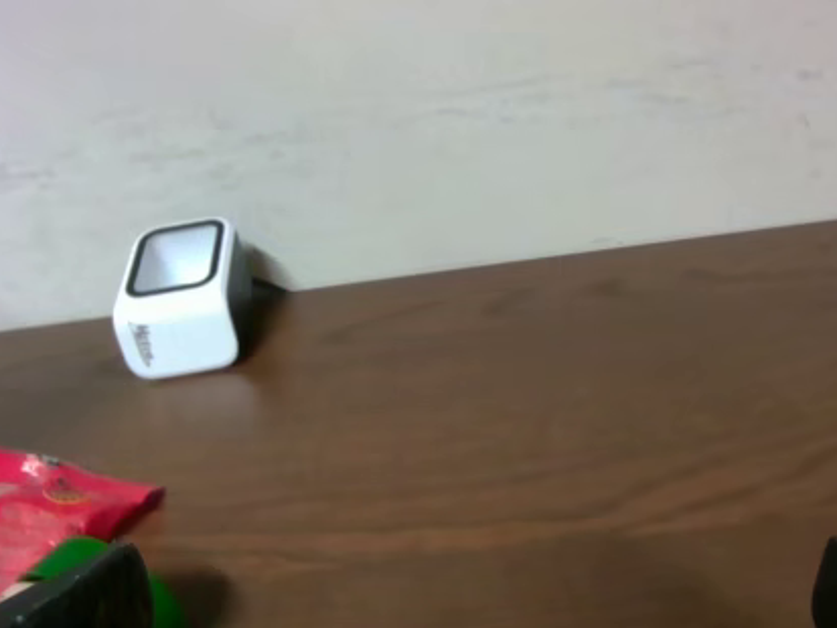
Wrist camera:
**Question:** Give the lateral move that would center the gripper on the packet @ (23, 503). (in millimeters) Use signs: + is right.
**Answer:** -237

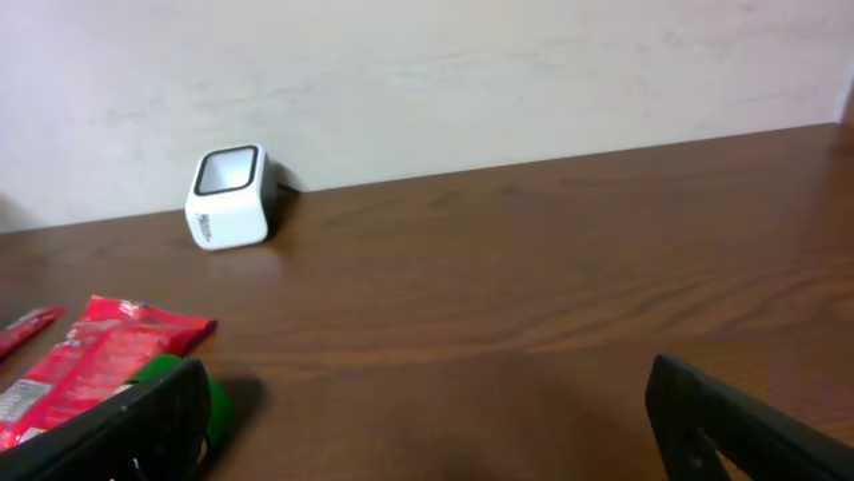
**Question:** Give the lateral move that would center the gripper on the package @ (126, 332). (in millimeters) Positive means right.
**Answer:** -237

